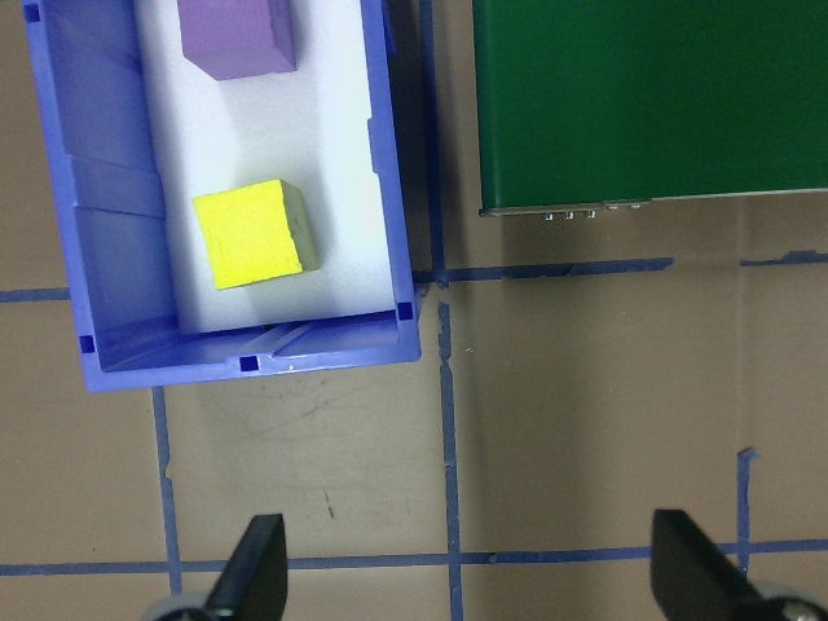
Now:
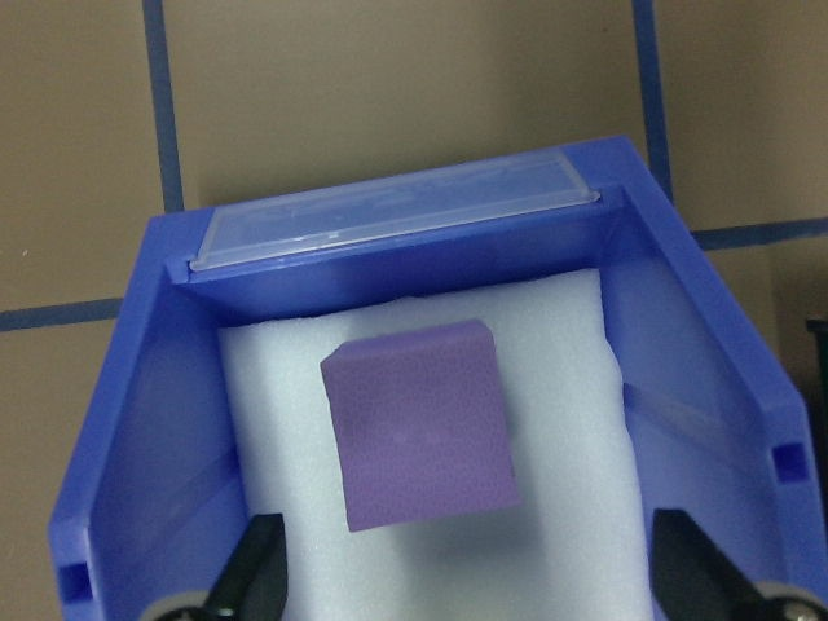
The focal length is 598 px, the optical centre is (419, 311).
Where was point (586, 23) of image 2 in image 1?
out of view
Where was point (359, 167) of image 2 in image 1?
out of view
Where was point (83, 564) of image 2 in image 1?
[37, 8]
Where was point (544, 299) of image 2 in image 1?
out of view
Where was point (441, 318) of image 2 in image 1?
out of view
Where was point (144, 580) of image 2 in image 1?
[71, 52]
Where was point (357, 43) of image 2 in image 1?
out of view
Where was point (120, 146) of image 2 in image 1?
out of view
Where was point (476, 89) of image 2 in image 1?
out of view
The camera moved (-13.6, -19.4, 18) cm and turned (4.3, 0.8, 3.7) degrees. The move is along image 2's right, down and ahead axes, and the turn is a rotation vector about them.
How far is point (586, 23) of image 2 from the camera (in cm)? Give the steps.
Match in image 1: out of view, so can't triangulate
Depth ≈ 29.2 cm
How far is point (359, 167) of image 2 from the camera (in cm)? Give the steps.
Match in image 1: out of view, so can't triangulate
Depth ≈ 29.7 cm
